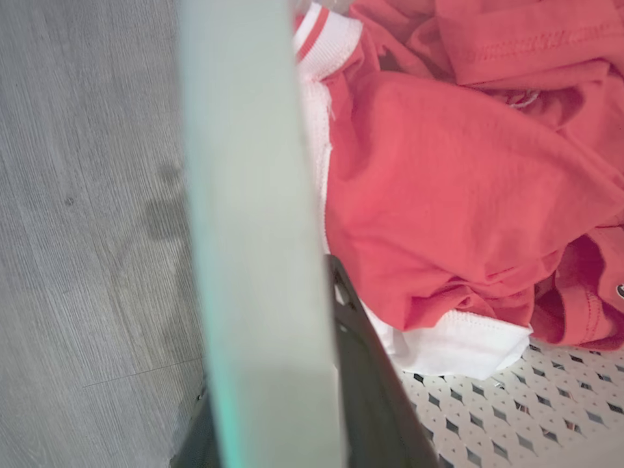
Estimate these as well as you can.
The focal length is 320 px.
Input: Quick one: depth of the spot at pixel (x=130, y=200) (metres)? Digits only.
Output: 0.383
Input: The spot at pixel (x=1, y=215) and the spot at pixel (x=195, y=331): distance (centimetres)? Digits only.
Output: 26.6
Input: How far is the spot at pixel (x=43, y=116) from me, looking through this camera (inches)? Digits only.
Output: 14.0
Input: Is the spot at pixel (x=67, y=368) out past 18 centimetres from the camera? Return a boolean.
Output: True
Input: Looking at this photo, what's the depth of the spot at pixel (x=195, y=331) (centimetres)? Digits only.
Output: 42.0
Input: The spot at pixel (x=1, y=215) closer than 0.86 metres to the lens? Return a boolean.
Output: True
